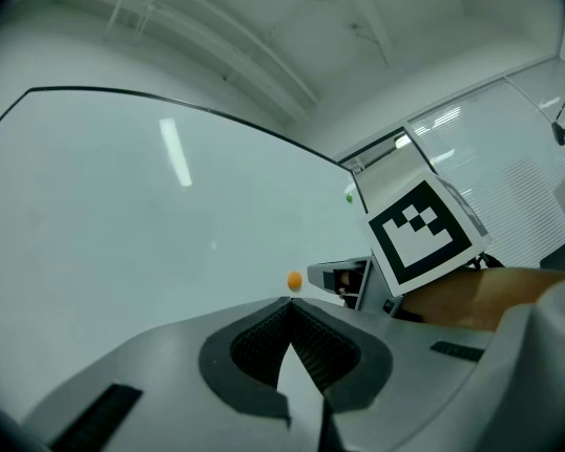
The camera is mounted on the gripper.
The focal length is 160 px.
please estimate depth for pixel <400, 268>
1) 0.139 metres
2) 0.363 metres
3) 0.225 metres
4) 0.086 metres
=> 4)
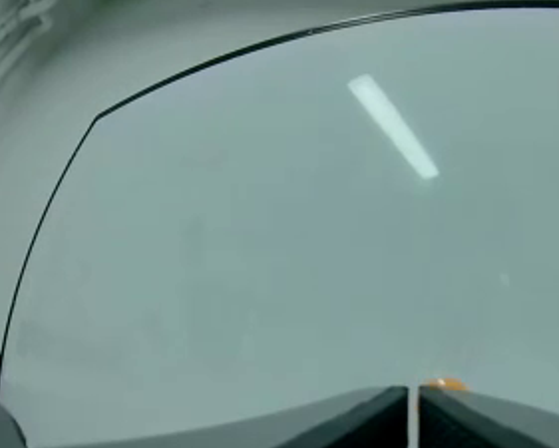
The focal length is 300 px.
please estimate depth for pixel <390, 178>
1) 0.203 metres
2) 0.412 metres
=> 1)
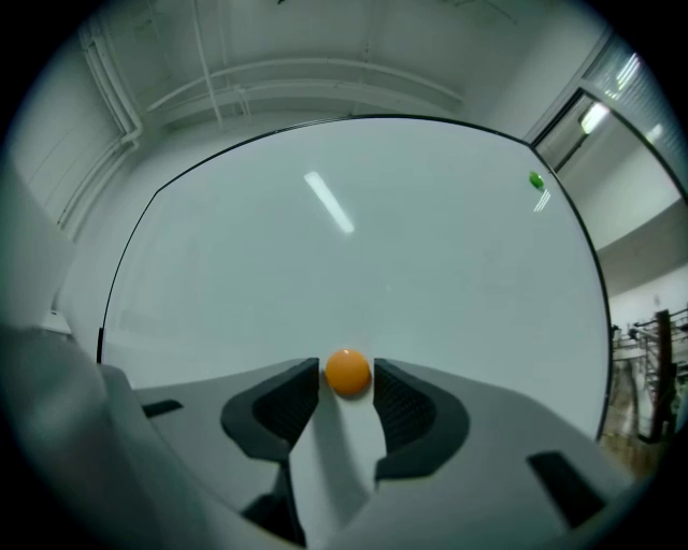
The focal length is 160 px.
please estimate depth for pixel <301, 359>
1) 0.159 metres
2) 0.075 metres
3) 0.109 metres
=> 3)
